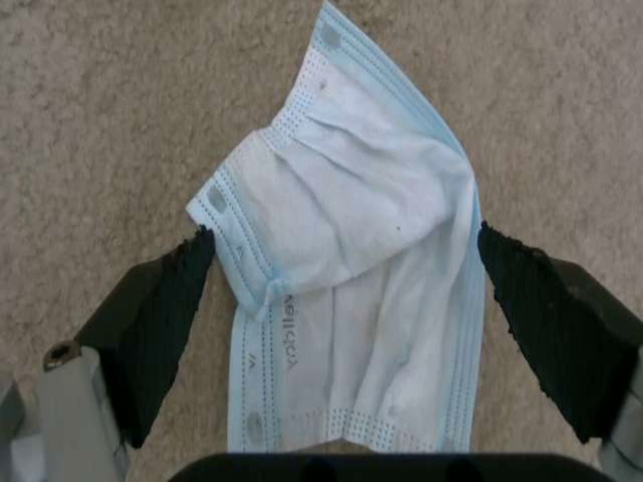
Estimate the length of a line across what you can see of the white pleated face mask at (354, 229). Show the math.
Real size: about 10.6 cm
Edge pixels: (216, 238), (479, 221)
Size in the image = sqrt((479 - 216)^2 + (238 - 221)^2) = 264 px
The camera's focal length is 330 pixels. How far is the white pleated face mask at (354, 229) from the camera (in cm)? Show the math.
Distance from the camera = focal length * real size / size in the image = 330 * 10.6 / 264 = 13.2 cm
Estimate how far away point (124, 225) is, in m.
0.114
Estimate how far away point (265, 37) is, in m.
0.130
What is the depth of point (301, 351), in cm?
12.5
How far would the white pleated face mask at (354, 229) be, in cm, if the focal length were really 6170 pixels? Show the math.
Distance from the camera = focal length * real size / size in the image = 6170 * 10.6 / 264 = 247.7 cm
